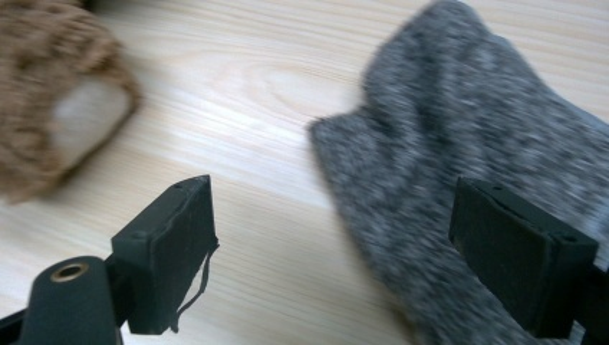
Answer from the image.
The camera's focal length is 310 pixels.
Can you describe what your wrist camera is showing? Two black gripper fingers are spread over a pale wood-grain surface, with a speckled grey cloth on the right and a blurry, fuzzy brown object at the upper left.
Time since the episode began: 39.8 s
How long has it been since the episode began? It has been 39.8 seconds since the episode began.
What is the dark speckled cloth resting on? A light wooden surface
How far is the grey cloth at (460,151) from me, looking through this camera? Approximately 131 mm.
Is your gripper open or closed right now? Open
